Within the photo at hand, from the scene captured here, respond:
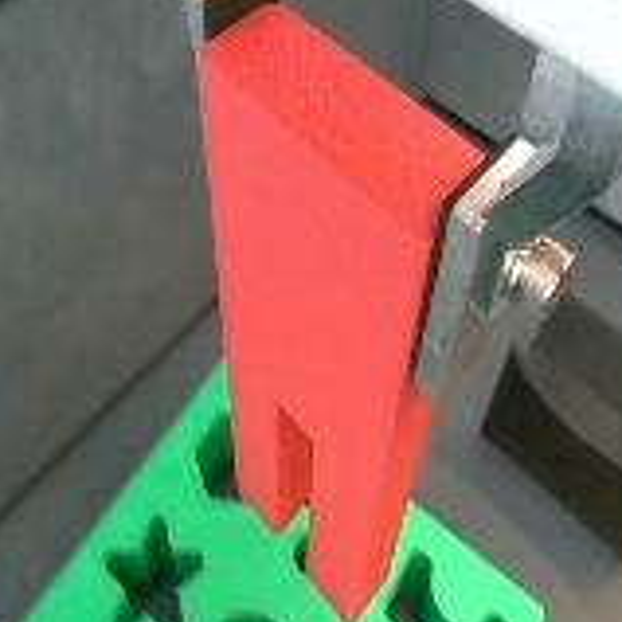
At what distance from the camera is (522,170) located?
0.339 feet

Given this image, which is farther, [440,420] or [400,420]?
[440,420]

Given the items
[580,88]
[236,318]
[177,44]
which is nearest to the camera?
[580,88]

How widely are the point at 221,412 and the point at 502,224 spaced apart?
30.7cm

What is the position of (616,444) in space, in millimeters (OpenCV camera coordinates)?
(221, 73, 445)

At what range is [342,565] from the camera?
0.677ft

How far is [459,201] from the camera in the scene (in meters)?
0.109

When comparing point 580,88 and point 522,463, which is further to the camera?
point 522,463

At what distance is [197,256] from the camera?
1.599ft

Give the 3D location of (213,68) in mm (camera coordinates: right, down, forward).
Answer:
(-22, -41, 141)

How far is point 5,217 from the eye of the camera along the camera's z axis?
406 mm

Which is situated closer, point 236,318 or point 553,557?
point 236,318

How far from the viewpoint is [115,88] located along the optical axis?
0.453 meters

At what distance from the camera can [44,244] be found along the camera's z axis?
0.420 m

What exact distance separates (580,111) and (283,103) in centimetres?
6.4

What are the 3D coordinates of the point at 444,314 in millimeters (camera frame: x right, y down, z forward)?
(26, 1, 120)

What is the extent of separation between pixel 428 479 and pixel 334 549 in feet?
0.787

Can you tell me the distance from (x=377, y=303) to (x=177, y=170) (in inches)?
14.87

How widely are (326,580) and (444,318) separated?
0.128 m

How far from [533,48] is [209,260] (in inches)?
13.70

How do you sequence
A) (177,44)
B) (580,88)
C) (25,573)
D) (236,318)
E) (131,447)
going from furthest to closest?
(177,44) → (131,447) → (25,573) → (236,318) → (580,88)

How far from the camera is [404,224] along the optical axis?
0.116m

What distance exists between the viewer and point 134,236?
458mm
